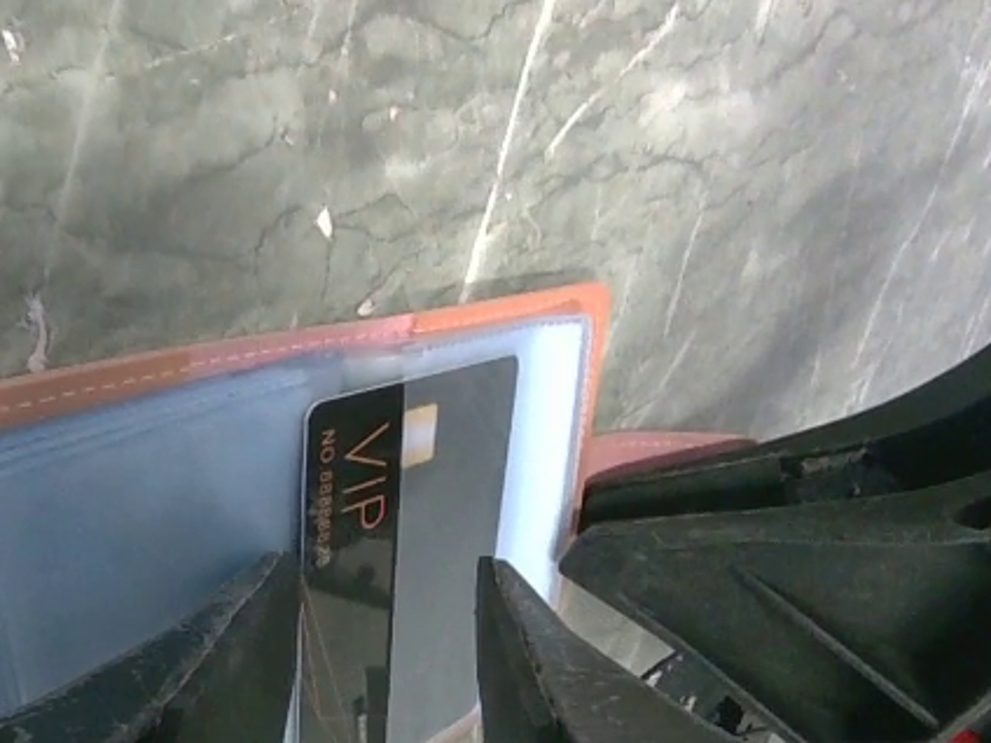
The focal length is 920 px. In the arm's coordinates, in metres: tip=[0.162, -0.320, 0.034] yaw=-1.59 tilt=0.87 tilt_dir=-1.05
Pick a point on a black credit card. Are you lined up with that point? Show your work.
Black credit card: at (405, 461)
Where the gripper would land, going straight down: (349, 540)
Gap right in the image ≈ 0.015 m
Gap up in the image ≈ 0.010 m
Image right, in the arm's axes = (cos(yaw), sin(yaw)) = (cos(-1.59), sin(-1.59)) = (-0.019, -1.000)
Image up, in the arm's axes = (-sin(yaw), cos(yaw)) = (1.000, -0.019)
Move = gap right × image right + gap up × image up = 0.015 × (-0.019, -1.000) + 0.010 × (1.000, -0.019) = (0.010, -0.015) m
Target = tip + move = (0.162, -0.320) + (0.010, -0.015) = (0.172, -0.335) m
Length of the move = √(0.010² + (-0.015)²) = 0.018 m
Lined up (within 0.02 m)? 0.018 < 0.02, so yes
